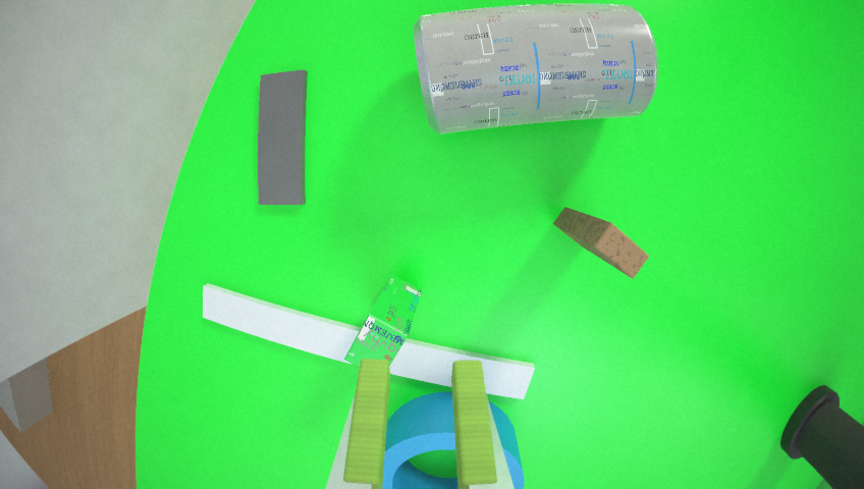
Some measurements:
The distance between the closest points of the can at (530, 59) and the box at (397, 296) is 9.1 cm.
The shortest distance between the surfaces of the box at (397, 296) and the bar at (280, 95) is 7.4 cm.
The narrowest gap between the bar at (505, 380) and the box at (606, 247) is 8.7 cm.
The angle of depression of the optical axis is 79 deg.
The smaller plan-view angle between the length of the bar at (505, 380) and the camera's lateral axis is 12 deg.
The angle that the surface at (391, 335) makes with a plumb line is 89 deg.
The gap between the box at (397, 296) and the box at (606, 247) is 9.4 cm.
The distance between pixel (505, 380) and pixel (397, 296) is 10.1 cm.
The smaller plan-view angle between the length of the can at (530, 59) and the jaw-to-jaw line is 9 deg.
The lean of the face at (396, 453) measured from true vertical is 90 deg.
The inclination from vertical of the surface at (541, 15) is 57 deg.
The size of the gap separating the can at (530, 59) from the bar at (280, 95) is 7.7 cm.
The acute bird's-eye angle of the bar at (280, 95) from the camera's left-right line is 89 deg.
